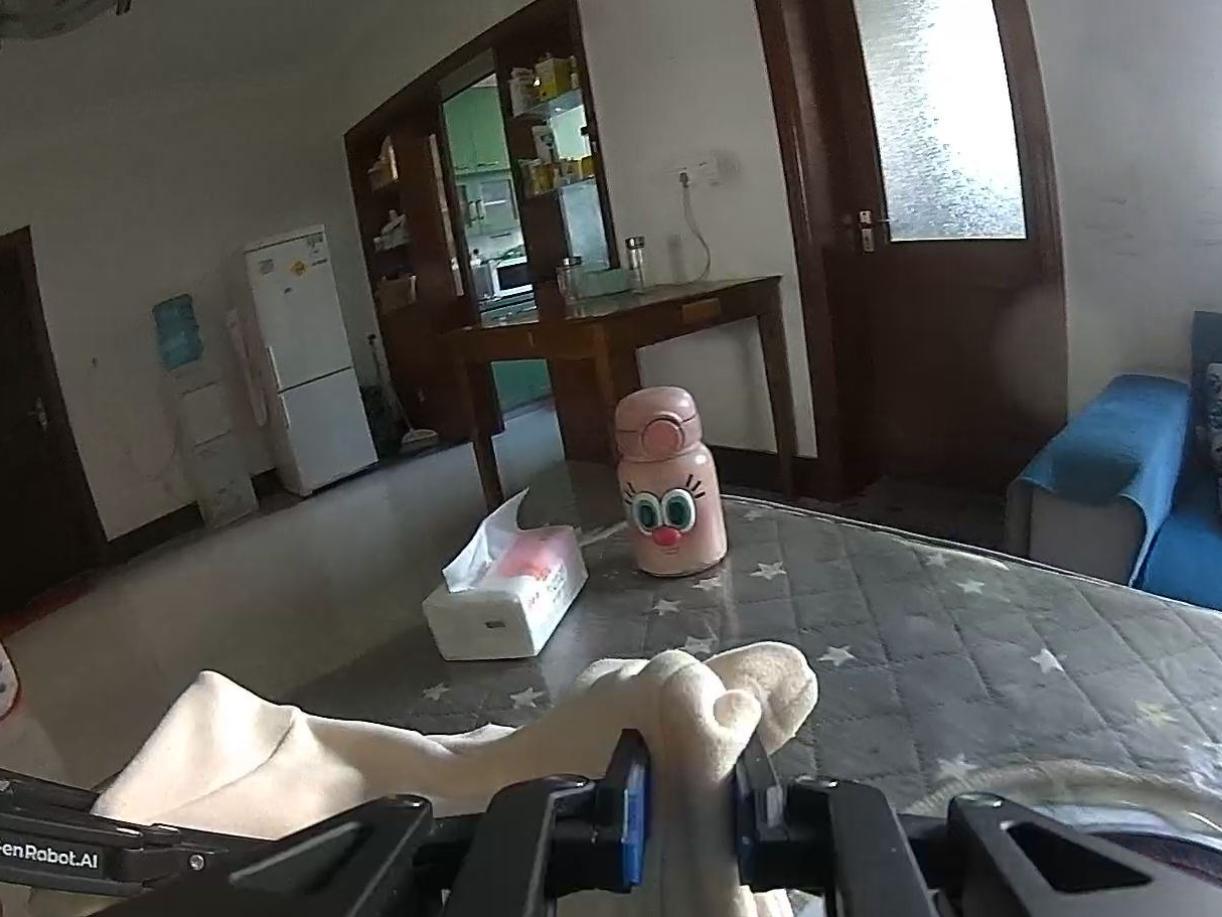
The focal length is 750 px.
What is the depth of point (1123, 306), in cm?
157.2
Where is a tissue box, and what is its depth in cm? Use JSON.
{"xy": [515, 603], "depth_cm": 52.0}
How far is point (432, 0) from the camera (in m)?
2.802
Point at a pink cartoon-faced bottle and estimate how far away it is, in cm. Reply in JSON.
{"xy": [666, 467], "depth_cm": 59.2}
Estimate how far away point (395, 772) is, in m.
0.247
